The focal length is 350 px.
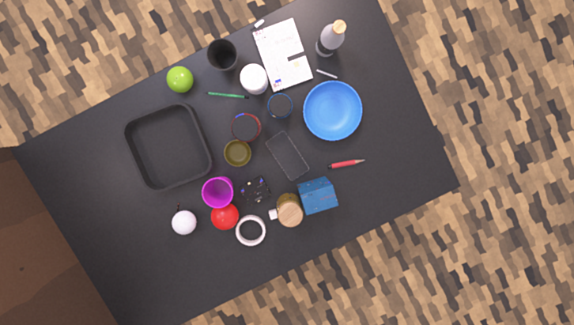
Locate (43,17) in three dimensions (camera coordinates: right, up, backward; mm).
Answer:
(-1146, 682, -1665)

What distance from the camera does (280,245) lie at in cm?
112.9

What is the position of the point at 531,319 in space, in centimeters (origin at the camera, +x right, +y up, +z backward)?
(132.9, -85.0, -193.1)

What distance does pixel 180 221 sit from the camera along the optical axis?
3.411ft

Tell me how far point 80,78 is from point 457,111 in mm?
1857

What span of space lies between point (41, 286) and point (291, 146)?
0.78m

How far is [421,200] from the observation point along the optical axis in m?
1.13

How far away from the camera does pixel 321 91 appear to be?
1058 mm

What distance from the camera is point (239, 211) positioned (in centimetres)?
111.2

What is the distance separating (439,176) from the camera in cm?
111.8

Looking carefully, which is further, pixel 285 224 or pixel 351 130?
pixel 351 130

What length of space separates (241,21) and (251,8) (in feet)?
0.26

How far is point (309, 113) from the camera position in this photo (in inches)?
41.94

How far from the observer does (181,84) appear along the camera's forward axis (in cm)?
99.6

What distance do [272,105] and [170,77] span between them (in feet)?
0.98
